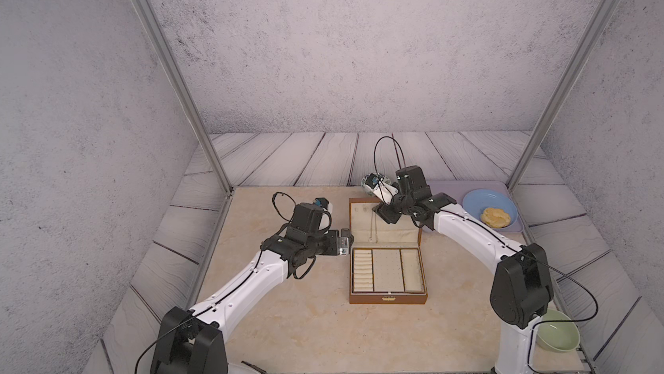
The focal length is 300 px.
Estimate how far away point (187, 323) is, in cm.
44.8
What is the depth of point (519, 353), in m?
0.583
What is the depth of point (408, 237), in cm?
97.8
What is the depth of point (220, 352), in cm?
43.0
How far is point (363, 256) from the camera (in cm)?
95.8
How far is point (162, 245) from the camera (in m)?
0.852
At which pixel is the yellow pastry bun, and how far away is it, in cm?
(493, 217), 108.3 cm
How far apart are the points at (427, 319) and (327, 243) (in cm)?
39.8
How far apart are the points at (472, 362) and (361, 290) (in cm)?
35.4
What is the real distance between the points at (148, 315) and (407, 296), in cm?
70.7
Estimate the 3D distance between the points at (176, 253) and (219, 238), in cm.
17.7
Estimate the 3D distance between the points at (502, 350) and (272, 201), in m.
0.583
